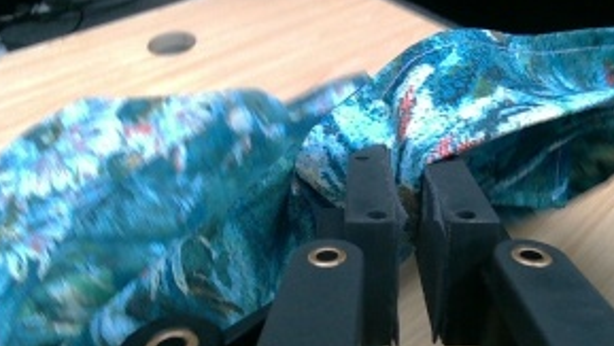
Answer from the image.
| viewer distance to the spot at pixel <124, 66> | 47.1 centimetres. |
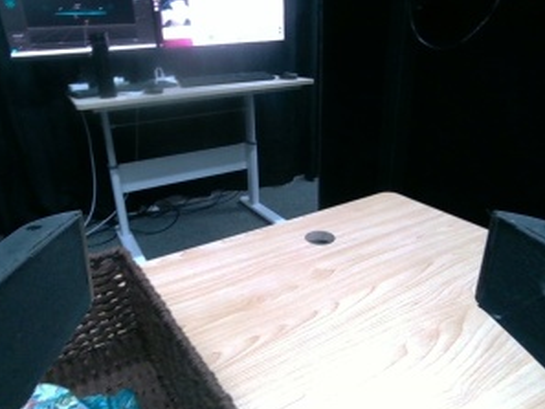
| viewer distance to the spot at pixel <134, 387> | 38.7 centimetres. |
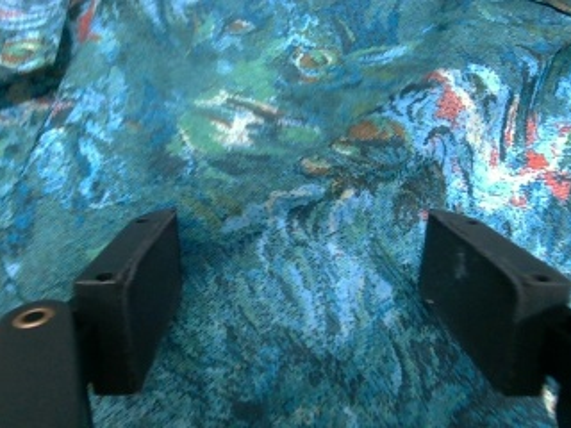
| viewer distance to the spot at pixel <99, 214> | 9.9 centimetres. |
